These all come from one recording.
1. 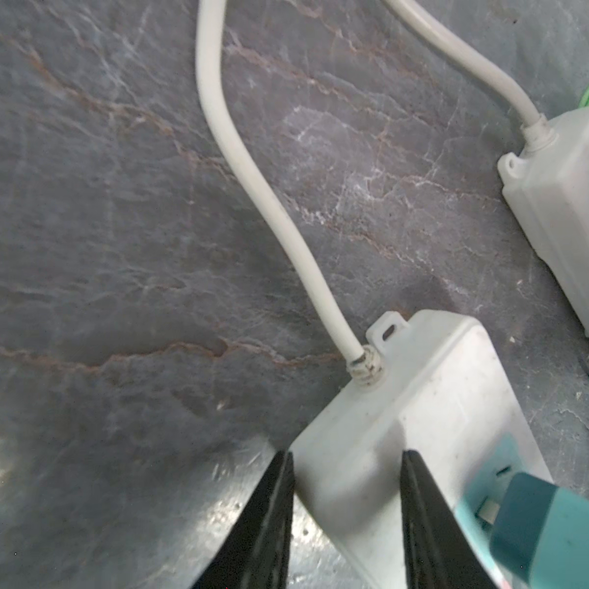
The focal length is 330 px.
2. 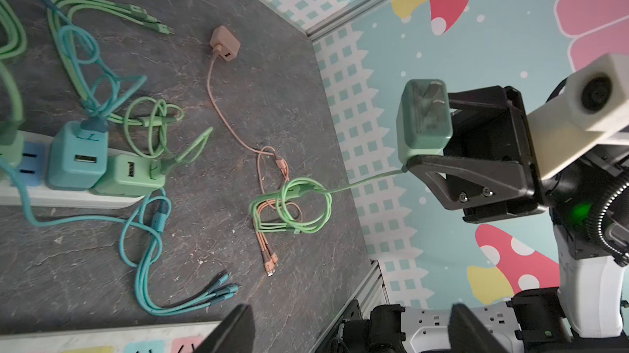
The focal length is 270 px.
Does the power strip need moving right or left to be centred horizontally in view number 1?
left
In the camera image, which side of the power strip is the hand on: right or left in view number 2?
right
